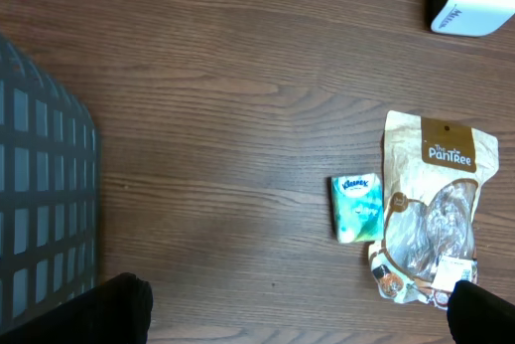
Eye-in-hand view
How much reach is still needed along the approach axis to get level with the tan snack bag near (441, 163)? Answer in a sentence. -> The fingertips would come level with the tan snack bag near (441, 163) after a forward move of 278 mm.
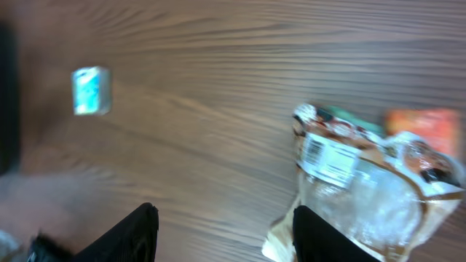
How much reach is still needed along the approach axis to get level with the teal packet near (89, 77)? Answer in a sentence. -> The fingertips would come level with the teal packet near (89, 77) after a forward move of 315 mm.
